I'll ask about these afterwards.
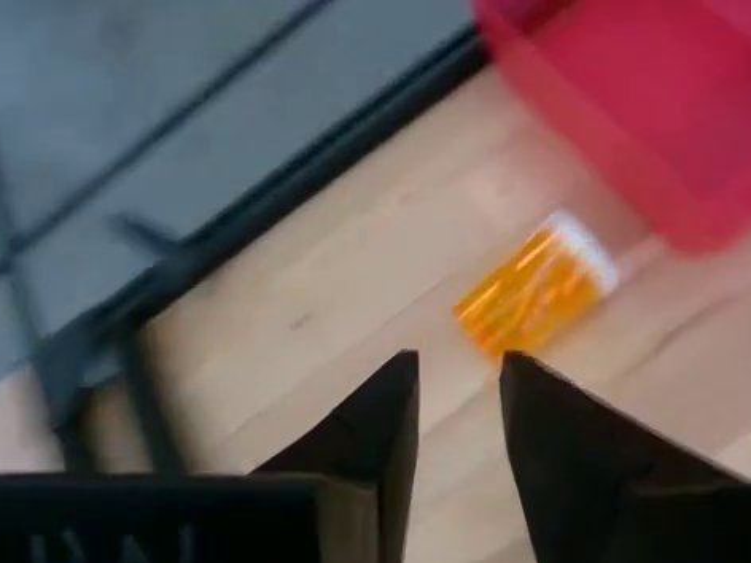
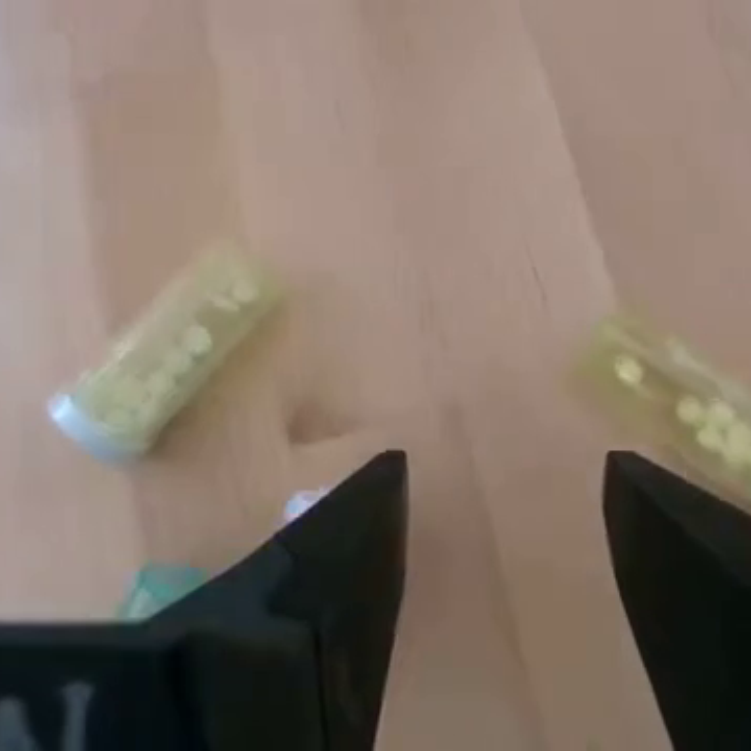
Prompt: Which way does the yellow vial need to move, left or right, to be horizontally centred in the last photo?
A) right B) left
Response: A

